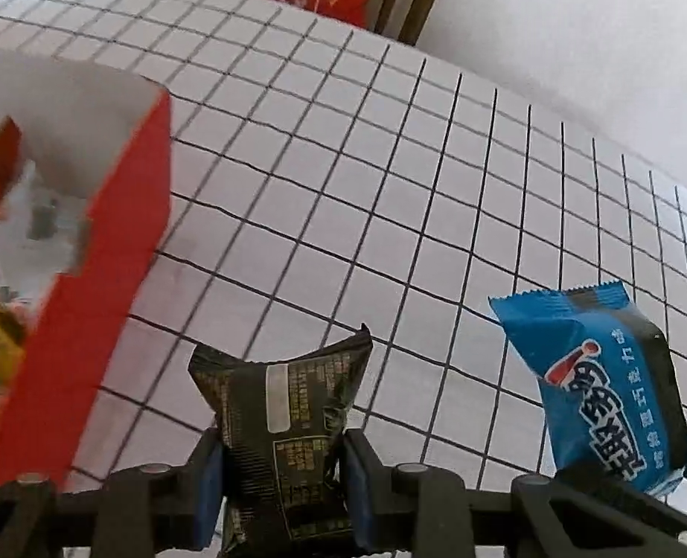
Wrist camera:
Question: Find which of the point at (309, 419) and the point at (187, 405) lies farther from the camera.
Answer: the point at (187, 405)

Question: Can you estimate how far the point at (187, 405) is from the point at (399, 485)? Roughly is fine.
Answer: roughly 211 mm

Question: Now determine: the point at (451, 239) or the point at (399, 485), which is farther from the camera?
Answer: the point at (451, 239)

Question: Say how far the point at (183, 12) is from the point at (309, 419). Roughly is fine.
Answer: roughly 481 mm

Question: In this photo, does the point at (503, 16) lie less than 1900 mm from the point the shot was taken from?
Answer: yes

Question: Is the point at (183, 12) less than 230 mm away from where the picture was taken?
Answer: no

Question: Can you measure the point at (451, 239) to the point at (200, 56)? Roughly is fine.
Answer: roughly 264 mm

